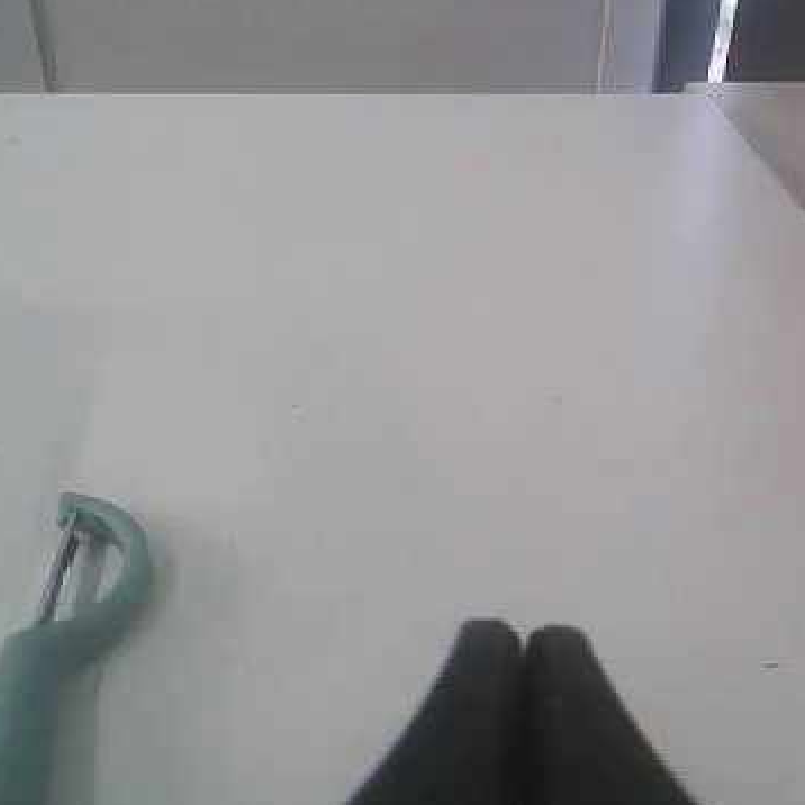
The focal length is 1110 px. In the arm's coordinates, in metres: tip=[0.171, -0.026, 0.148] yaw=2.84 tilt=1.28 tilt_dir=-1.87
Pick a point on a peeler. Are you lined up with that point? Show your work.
Peeler: at (21, 736)
Where the gripper would land if it went straight down: below the image
Offset right in the image ≈ -0.119 m
Offset up in the image ≈ 0.094 m
Image right, in the arm's axes = (cos(yaw), sin(yaw)) = (cos(2.84), sin(2.84)) = (-0.955, 0.297)
Image up, in the arm's axes = (-sin(yaw), cos(yaw)) = (-0.297, -0.955)
Move = offset right * image right + offset up * image up = -0.119 * (-0.955, 0.297) + 0.094 * (-0.297, -0.955) = (0.086, -0.125) m
Target = tip + move = (0.171, -0.026) + (0.086, -0.125) = (0.257, -0.151) m
Length of the move = sqrt(0.086^2 + (-0.125)^2) = 0.152 m
Lined up (within 0.02 m)? 0.152 >= 0.02, so no
